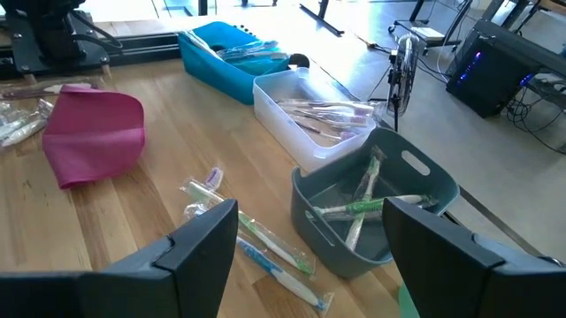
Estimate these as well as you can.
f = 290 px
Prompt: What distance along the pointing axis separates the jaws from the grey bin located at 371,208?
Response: 23.7cm

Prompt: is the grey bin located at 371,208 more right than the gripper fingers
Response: yes

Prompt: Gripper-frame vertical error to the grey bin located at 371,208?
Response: 13.9cm down

